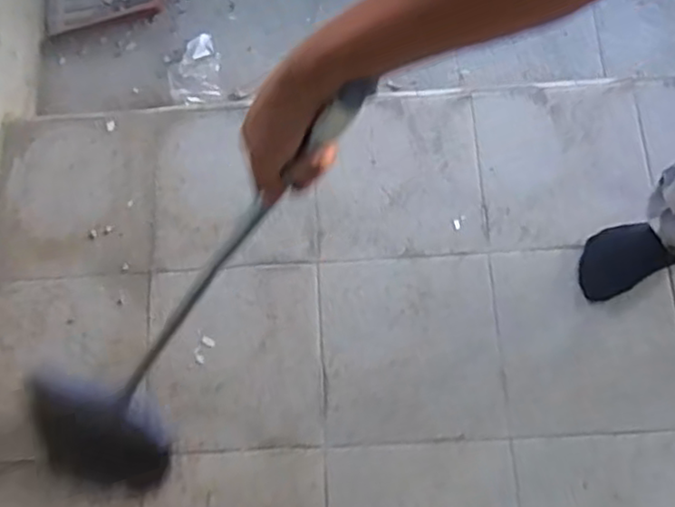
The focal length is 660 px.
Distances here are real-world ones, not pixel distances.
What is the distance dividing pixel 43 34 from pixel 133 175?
1.413 feet

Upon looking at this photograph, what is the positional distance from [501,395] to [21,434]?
79.8 centimetres

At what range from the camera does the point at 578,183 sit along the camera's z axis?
118.2 centimetres

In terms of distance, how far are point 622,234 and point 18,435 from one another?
3.534 ft

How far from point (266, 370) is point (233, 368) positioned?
57 mm

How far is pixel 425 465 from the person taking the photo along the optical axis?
44.52 inches

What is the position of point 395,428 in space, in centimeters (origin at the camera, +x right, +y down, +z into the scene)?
(9.6, 27.8, 114.2)

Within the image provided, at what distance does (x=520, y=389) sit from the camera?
112.7 centimetres

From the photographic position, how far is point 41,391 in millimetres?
1168

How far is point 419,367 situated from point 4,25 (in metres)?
1.029

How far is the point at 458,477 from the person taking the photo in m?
1.123

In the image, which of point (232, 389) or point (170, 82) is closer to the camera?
point (232, 389)

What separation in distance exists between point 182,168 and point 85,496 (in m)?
0.563

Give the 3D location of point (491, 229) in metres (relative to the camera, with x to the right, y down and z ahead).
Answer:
(0.273, -0.048, 1.174)

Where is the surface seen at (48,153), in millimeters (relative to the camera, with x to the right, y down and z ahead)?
(-546, -193, 1247)

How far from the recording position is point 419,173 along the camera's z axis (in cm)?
119.7

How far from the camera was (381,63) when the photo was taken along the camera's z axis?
44.8 centimetres

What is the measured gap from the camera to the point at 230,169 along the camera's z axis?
120.5 centimetres

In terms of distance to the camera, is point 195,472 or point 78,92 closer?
point 195,472

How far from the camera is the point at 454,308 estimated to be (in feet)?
3.789

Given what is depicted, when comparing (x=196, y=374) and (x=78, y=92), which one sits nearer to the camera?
(x=196, y=374)
